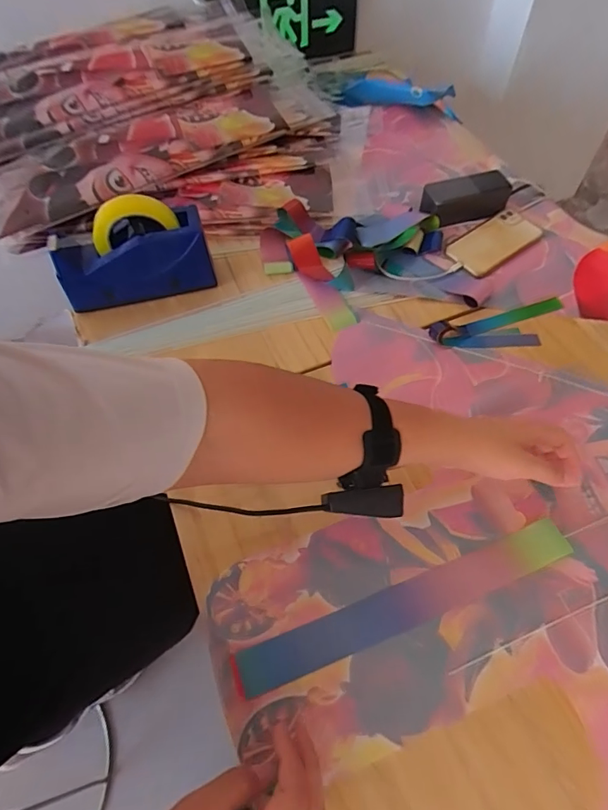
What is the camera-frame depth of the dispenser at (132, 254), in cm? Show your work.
Edge pixels: (53, 266), (204, 234)
Real span across the view ≈ 21.1 cm
Span in the image = √((204 − 53)² + (266 − 234)²) = 154 px
Focal length ≈ 460 px
Distance from the camera = focal length × real span ÷ span in the image = 460 × 21.1 ÷ 154 = 63.0 cm
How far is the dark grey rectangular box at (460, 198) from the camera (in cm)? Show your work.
Edge pixels: (419, 208), (512, 189)
Real span across the view ≈ 15.3 cm
Span in the image = √((512 − 419)² + (208 − 189)²) = 95 px
Distance from the camera = focal length × real span ÷ span in the image = 460 × 15.3 ÷ 95 = 74.1 cm
